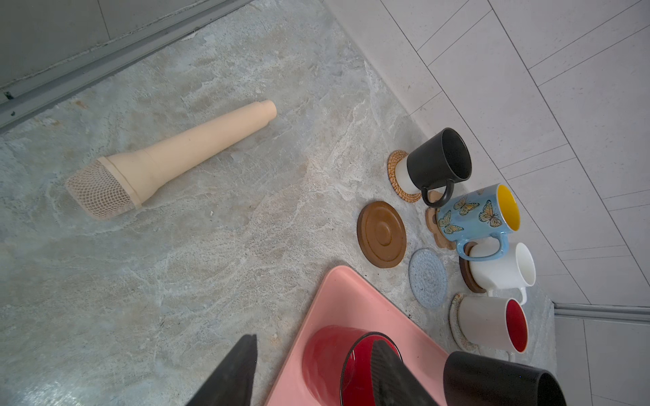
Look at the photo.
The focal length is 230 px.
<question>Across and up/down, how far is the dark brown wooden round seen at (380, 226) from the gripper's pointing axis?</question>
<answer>You'd move 121 millimetres to the right and 108 millimetres down.</answer>
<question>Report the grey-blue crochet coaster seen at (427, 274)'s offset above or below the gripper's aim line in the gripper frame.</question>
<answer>It's 204 millimetres down.</answer>
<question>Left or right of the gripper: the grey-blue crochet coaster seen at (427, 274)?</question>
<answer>I'm going with right.</answer>
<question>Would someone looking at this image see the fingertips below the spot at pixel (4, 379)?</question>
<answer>No.</answer>
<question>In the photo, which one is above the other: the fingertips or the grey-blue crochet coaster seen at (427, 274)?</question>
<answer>In the photo, the grey-blue crochet coaster seen at (427, 274) is above the fingertips.</answer>
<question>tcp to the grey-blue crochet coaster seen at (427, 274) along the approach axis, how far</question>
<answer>Looks like 281 millimetres.</answer>
